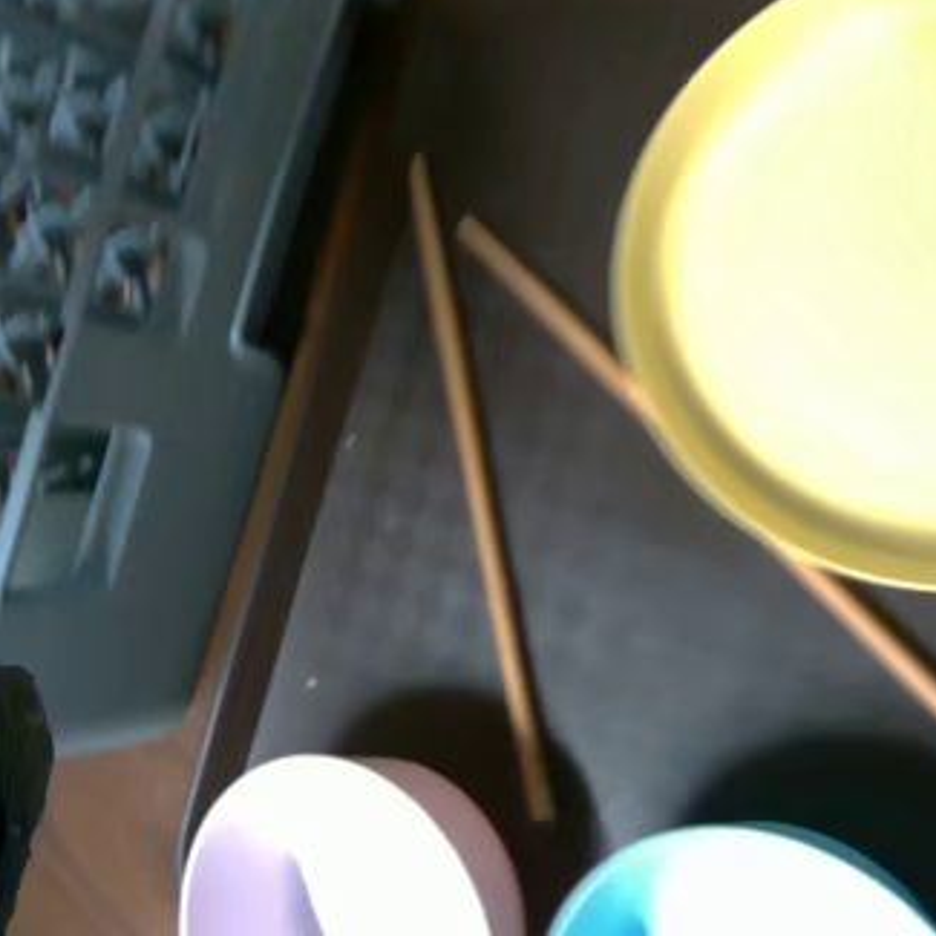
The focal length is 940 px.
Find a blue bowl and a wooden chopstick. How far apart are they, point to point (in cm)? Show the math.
Blue bowl: at (718, 876), depth ≈ 27.0 cm
Wooden chopstick: at (911, 663), depth ≈ 26.4 cm
Offset across the image ≈ 8.3 cm
Depth offset = 27.0 − 26.4 = 0.6 cm
Straight-line distance = √(offset across the image² + depth offset²) = √(8.3² + 0.6²) = 8.3 cm
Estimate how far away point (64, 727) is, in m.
0.34
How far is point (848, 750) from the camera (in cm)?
27.1
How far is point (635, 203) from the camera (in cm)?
29.9
